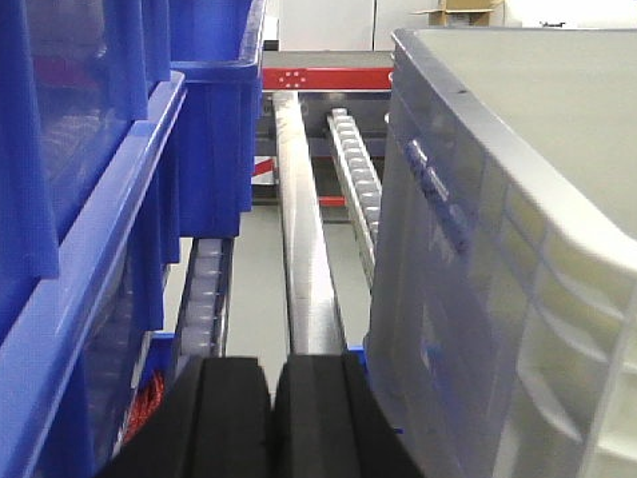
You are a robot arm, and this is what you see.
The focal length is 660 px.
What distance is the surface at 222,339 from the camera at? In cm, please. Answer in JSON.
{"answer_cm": 50.5}
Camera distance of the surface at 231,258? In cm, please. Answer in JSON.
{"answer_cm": 63.8}
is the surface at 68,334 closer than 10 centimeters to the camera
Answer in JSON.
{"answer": false}
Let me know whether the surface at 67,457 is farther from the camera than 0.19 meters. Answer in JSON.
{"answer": true}
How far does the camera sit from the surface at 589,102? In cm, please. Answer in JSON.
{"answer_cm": 41.5}
